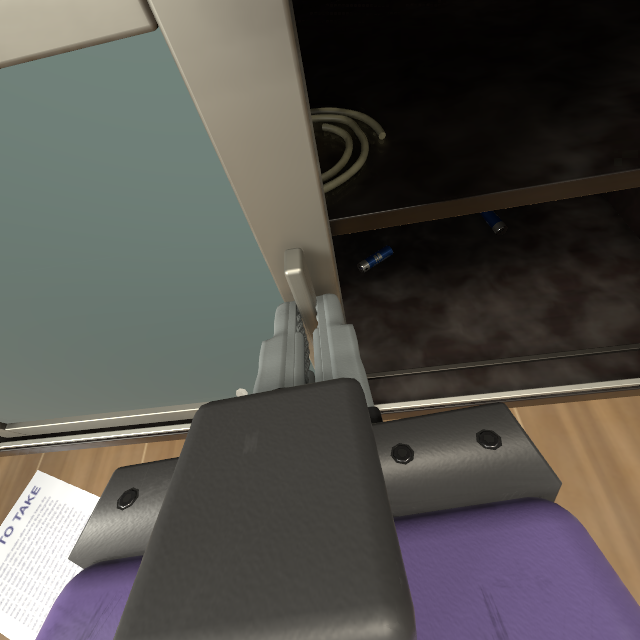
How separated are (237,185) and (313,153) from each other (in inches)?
1.08

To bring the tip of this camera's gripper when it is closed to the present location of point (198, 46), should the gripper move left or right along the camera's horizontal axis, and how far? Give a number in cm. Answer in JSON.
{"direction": "left", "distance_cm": 2.4}

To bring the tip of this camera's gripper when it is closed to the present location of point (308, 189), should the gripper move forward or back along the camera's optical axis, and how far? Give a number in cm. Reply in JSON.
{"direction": "back", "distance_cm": 5.2}

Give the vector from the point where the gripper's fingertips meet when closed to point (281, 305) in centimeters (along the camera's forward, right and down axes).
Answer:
(-1.0, -1.4, -0.7)

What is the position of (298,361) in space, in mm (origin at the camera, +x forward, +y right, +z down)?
(113, -8, 15)

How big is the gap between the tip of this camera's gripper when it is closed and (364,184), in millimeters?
137

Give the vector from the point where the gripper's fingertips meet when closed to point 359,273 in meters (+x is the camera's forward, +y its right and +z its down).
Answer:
(0.252, 0.056, -0.062)

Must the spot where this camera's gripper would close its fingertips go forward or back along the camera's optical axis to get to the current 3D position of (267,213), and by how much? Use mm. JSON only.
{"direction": "back", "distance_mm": 44}

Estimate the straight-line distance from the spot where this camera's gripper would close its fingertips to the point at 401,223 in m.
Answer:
0.12

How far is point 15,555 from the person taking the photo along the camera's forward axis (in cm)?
38.9

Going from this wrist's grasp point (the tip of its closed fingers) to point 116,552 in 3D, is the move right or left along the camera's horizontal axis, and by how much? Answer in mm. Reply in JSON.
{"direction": "left", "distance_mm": 35}

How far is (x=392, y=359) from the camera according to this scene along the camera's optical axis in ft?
1.12

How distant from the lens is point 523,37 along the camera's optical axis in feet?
1.05

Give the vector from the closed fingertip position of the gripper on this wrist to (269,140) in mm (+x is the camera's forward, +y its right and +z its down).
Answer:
(-67, -11, -54)

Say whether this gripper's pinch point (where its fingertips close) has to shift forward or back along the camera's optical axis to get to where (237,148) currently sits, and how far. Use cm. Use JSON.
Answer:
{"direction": "back", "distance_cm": 6.5}

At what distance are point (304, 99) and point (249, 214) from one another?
43 mm

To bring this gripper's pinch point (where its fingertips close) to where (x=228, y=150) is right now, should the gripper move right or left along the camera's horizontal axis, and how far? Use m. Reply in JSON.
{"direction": "left", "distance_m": 0.024}

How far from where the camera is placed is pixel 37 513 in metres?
0.41

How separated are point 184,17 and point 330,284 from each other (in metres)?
0.10

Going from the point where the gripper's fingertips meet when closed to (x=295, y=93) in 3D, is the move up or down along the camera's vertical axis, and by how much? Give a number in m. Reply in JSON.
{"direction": "up", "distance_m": 0.060}
